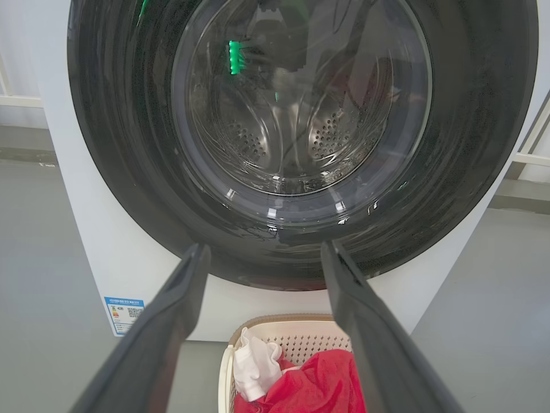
what is distance of the spot at (78, 43) to the camera
About 0.229 m from the camera.
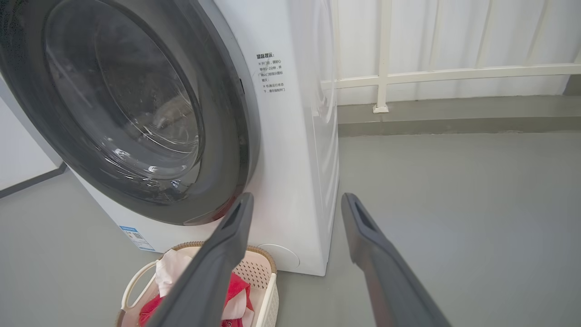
what is distance of the white railing located at (454, 73) to the camera
About 0.902 m from the camera.
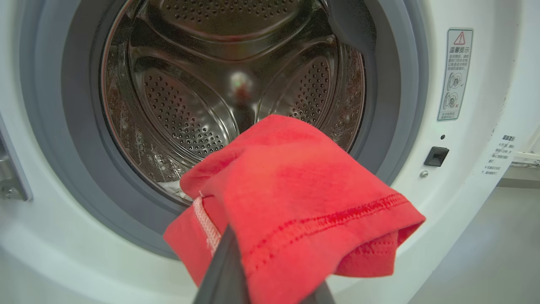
what is distance of the grey rubber gasket located at (392, 106) to the camera
About 0.182 m from the camera.
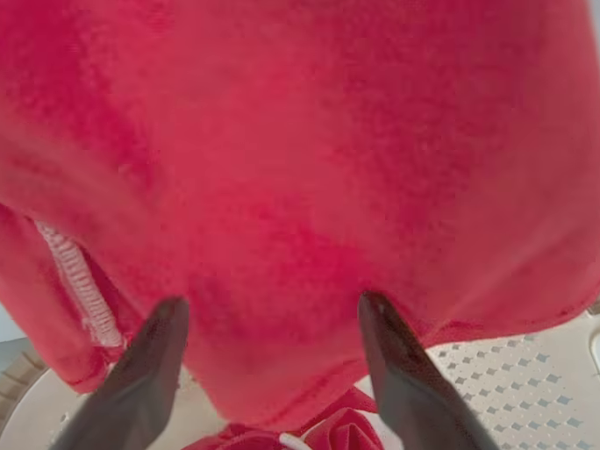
what is distance of the spot at (523, 418) to the camera
About 0.241 m from the camera.
